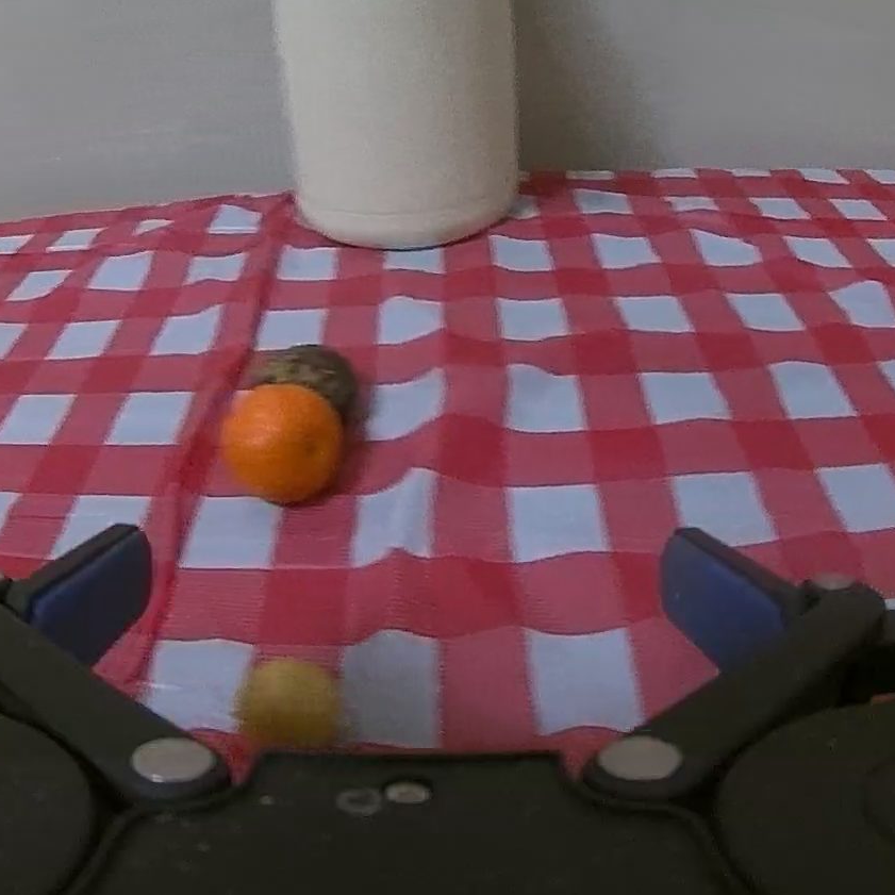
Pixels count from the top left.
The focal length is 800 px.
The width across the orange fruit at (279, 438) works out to 1.6 in.
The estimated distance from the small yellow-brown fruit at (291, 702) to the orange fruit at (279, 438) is 3.7 in.
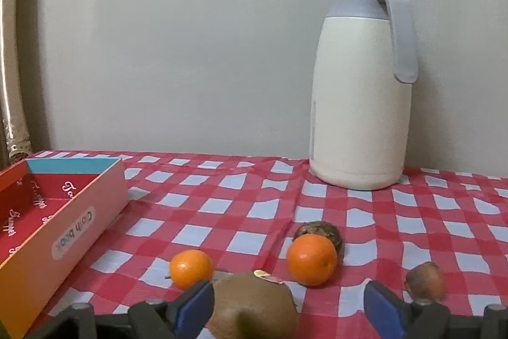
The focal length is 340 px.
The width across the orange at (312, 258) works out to 1.5 in.
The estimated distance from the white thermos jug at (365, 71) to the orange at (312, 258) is 8.9 in.
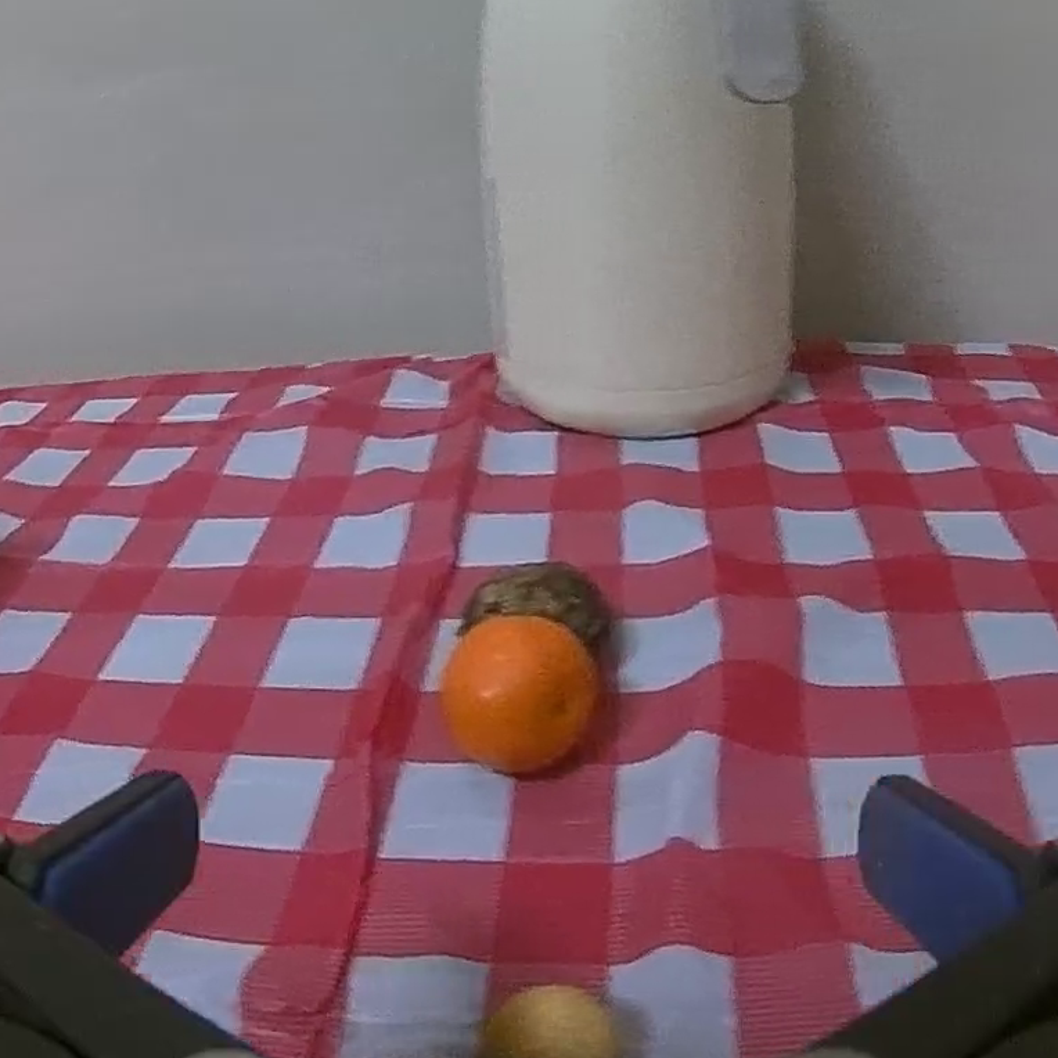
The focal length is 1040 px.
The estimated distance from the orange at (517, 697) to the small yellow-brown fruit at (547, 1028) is 3.5 in.
